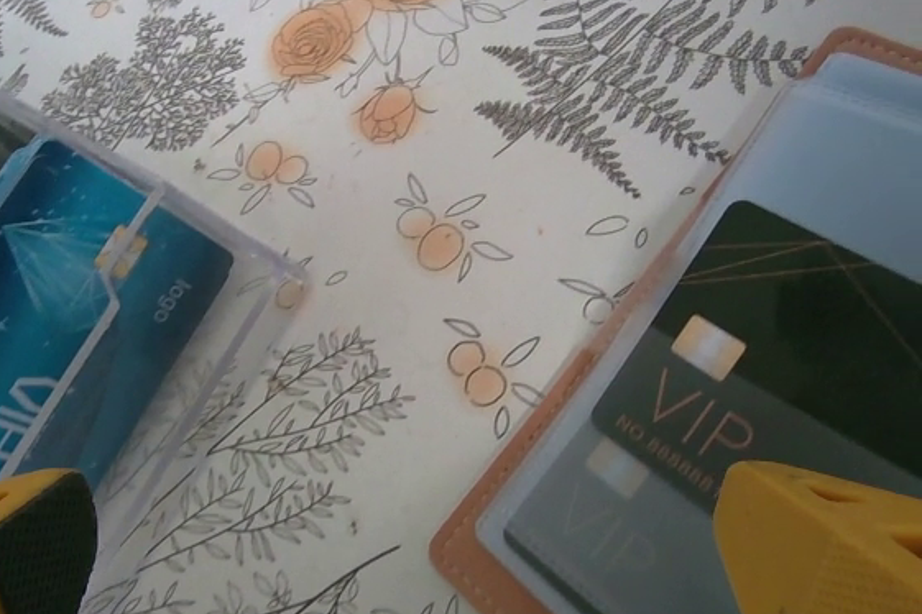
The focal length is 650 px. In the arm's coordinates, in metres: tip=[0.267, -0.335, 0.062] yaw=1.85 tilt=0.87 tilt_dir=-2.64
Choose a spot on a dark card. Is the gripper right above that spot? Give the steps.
Dark card: at (791, 307)
Where the gripper would land: (466, 507)
Offset right in the image ≈ 0.070 m
Offset up in the image ≈ 0.036 m
Image right, in the arm's axes = (cos(yaw), sin(yaw)) = (cos(1.85), sin(1.85)) = (-0.276, 0.961)
Image up, in the arm's axes = (-sin(yaw), cos(yaw)) = (-0.961, -0.276)
Move = offset right * image right + offset up * image up = 0.070 * (-0.276, 0.961) + 0.036 * (-0.961, -0.276) = (-0.054, 0.057) m
Target = tip + move = (0.267, -0.335) + (-0.054, 0.057) = (0.213, -0.278) m
Length of the move = sqrt((-0.054)^2 + 0.057^2) = 0.079 m
Lined up (within 0.02 m)? 0.079 >= 0.02, so no
